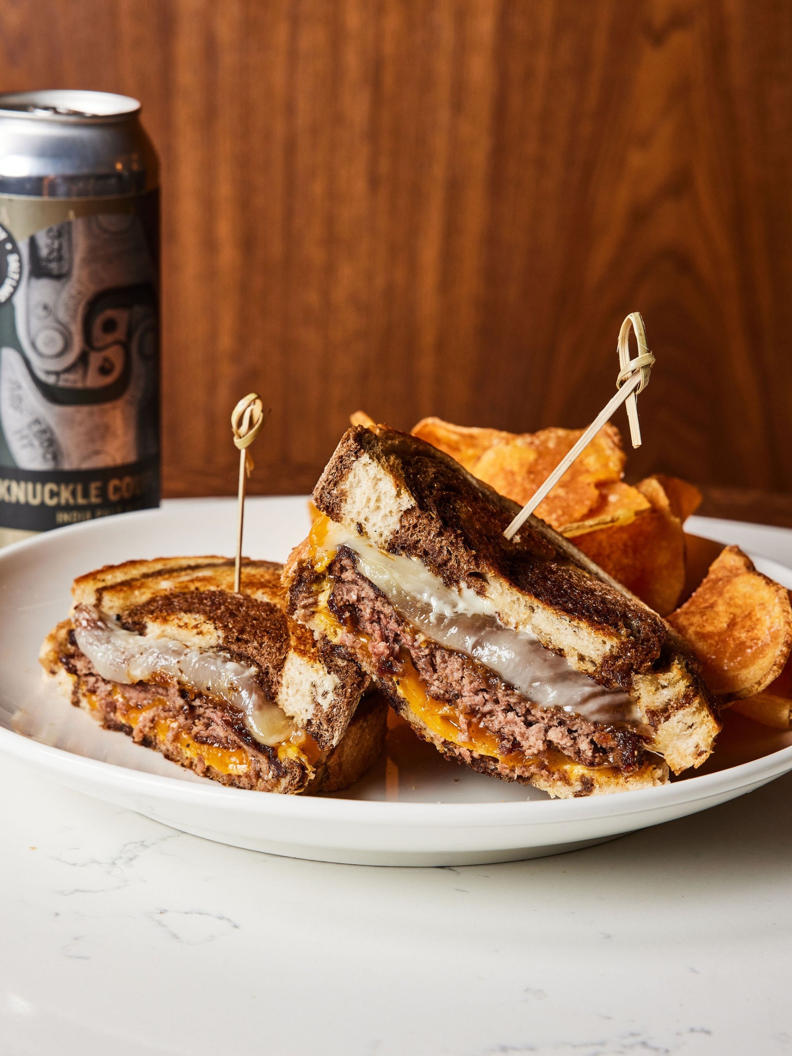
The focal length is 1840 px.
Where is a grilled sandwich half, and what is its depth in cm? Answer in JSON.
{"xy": [494, 625], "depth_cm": 51.1}
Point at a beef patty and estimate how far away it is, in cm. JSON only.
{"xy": [471, 680], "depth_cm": 50.9}
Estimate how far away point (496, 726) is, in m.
0.509
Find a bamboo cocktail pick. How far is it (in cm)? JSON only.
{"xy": [624, 392], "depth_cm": 50.0}
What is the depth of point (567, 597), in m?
0.516
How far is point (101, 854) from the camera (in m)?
0.503
